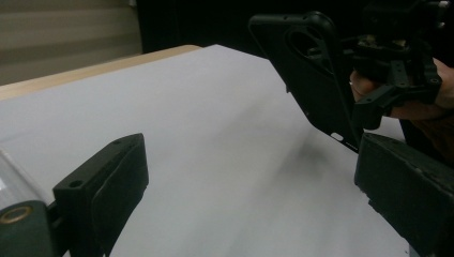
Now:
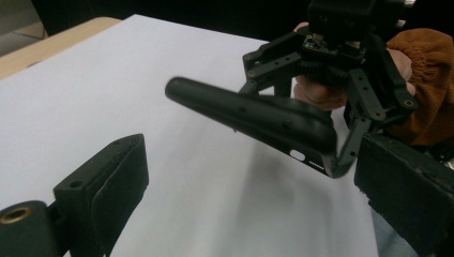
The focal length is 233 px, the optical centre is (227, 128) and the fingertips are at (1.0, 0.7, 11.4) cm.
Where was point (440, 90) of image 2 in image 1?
out of view
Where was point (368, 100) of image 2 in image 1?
[399, 77]
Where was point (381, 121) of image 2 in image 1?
[404, 89]
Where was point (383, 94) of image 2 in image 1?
[417, 79]
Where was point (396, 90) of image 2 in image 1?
[426, 72]
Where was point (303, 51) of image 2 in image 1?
[356, 48]
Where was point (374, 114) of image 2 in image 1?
[399, 83]
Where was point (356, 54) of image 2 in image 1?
[398, 48]
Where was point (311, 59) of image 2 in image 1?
[362, 54]
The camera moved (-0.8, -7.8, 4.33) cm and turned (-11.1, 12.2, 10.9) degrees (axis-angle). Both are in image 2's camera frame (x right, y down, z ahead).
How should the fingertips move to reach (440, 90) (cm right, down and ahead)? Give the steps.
Same point in image 1: out of view, so can't triangulate
Depth by eye ≈ 25.4 cm
Right of the camera ≈ 23.5 cm
Down from the camera ≈ -4.2 cm
From the fingertips = (right, down, depth) - fingertips = (23.5, -4.2, 25.4) - (1.0, 0.7, 11.4) = (22.5, -4.9, 14.0) cm
Between the fingers? no
